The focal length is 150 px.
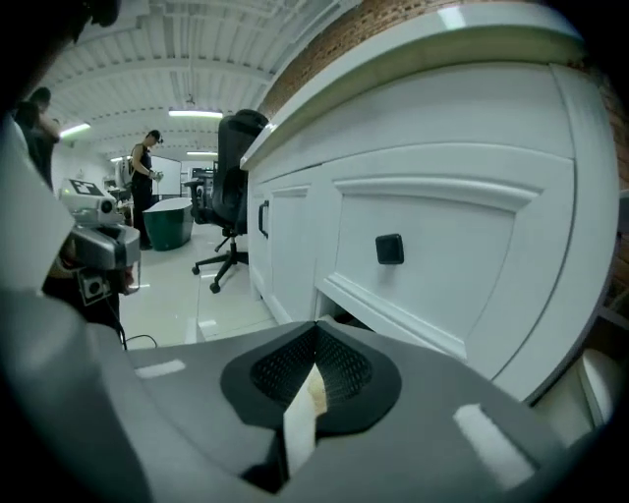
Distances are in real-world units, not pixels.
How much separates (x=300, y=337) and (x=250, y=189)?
0.756 m

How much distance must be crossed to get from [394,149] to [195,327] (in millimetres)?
975

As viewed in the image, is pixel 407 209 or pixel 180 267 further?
pixel 180 267

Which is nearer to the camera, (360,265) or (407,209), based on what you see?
(407,209)

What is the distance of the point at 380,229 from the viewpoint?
0.157 metres

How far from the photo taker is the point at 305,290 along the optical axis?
1.057 feet

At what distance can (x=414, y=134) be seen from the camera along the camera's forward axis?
0.102 meters

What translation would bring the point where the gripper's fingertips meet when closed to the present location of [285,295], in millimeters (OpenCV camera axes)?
(-81, 82, 321)

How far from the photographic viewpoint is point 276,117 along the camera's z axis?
26.6cm

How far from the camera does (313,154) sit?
240mm

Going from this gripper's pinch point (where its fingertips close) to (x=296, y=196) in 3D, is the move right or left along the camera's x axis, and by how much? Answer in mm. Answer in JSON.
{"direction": "left", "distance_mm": 34}

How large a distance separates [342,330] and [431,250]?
105 millimetres

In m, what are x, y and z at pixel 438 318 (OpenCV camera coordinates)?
(0.117, 0.065, 0.109)

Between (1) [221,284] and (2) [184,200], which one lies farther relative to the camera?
(2) [184,200]

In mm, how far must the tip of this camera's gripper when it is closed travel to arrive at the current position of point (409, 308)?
112

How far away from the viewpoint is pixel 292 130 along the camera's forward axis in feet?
0.892

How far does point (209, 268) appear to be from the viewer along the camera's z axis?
1.147 m

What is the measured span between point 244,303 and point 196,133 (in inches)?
219.29

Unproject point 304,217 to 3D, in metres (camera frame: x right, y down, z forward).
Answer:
(-0.022, -0.066, 0.293)

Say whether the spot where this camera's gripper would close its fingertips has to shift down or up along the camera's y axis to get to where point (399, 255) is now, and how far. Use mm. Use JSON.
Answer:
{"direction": "up", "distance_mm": 47}

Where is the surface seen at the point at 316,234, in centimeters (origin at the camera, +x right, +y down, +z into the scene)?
(0.4, -2.8, 26.2)

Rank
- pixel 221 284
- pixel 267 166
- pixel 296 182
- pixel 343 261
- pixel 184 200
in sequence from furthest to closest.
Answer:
pixel 184 200
pixel 221 284
pixel 267 166
pixel 296 182
pixel 343 261

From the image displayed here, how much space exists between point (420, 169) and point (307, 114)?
0.226m

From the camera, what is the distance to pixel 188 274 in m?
1.019

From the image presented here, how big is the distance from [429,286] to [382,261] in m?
0.053

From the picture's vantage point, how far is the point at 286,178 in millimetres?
338

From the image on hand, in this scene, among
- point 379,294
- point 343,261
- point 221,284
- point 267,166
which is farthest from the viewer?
point 221,284
